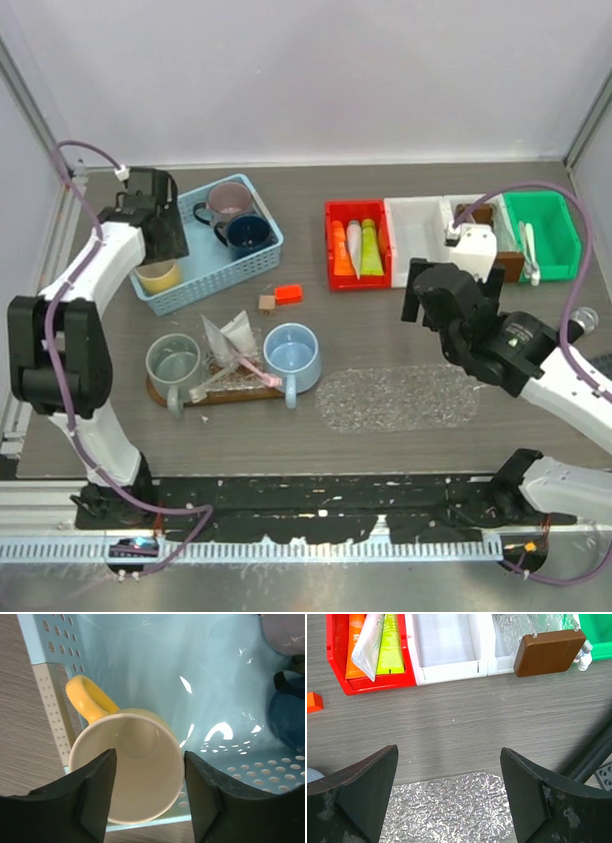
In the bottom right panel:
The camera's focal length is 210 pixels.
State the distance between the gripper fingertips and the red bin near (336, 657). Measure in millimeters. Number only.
269
